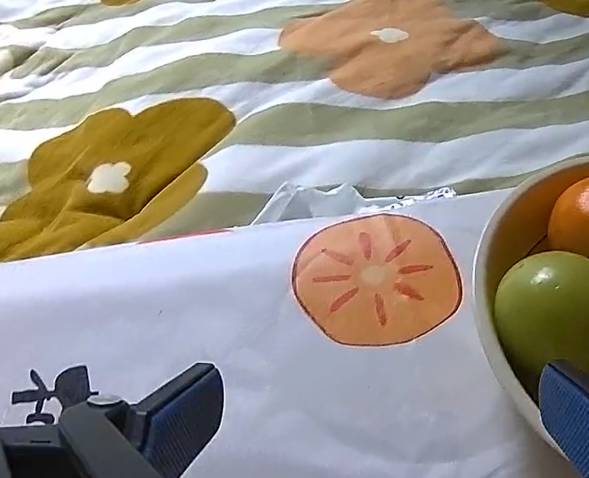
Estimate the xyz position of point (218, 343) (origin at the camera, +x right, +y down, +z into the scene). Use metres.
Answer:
(-0.036, 0.049, 0.288)

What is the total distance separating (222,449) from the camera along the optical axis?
25.1 centimetres

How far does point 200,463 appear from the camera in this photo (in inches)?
9.74

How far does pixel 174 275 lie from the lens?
31.8cm

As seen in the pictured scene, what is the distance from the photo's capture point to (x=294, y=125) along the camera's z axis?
2.230 ft

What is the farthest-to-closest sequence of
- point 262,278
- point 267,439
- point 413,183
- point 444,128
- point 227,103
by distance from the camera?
point 227,103
point 444,128
point 413,183
point 262,278
point 267,439

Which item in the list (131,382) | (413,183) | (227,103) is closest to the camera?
(131,382)

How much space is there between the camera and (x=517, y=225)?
0.283 meters

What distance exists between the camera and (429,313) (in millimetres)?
287

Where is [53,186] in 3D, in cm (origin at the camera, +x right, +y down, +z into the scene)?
(-27.8, -5.8, 67.5)

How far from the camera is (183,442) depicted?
125 millimetres

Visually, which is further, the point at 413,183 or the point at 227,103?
the point at 227,103

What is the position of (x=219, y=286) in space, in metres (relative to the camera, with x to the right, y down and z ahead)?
(-0.038, 0.024, 0.311)

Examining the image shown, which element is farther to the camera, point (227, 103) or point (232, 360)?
point (227, 103)

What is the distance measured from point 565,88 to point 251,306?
581mm

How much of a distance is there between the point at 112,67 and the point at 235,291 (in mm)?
627

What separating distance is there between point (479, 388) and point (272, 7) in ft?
2.493

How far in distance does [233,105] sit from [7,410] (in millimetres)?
514

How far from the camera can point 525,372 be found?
23.0 cm

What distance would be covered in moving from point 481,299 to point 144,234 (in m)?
0.396

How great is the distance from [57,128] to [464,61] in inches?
20.91

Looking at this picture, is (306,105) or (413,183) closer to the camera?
(413,183)

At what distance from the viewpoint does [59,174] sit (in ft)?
2.249
